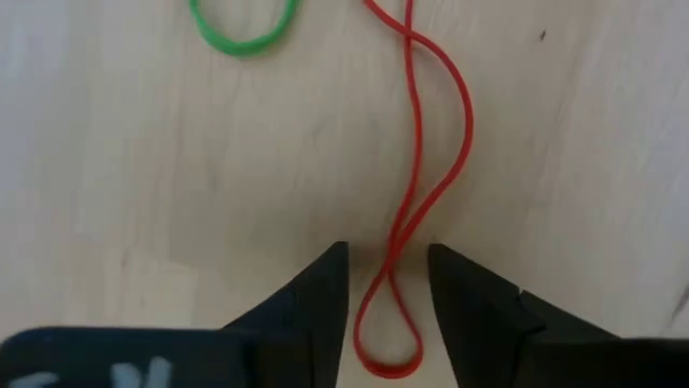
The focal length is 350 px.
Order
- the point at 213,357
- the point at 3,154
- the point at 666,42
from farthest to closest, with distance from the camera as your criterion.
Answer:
1. the point at 3,154
2. the point at 666,42
3. the point at 213,357

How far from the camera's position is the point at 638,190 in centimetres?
8.6

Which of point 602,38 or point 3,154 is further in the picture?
point 3,154

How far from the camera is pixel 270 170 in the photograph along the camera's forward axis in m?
0.096

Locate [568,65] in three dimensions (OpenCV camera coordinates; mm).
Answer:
(54, -32, 84)

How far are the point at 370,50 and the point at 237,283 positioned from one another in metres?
0.074

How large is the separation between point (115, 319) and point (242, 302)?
0.042 m

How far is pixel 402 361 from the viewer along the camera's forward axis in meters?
0.099

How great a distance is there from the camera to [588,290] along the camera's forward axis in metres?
0.091

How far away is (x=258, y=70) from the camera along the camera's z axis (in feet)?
0.302

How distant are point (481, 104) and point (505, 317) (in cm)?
5.2

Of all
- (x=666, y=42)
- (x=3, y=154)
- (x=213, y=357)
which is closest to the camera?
(x=213, y=357)

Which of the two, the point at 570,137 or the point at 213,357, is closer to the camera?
the point at 213,357

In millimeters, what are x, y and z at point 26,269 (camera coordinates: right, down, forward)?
(-101, 22, 108)

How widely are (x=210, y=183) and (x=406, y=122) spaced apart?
5.6 centimetres

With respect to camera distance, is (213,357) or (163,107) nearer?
(213,357)

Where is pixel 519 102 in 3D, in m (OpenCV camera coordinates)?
(0.043, -0.024, 0.086)

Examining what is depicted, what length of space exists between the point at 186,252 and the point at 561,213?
10.4 centimetres

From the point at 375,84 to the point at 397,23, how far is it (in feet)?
0.051

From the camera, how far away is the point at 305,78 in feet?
0.298

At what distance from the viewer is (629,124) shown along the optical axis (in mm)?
84

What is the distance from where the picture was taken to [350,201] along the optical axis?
0.310ft

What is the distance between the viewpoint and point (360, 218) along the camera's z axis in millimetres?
95
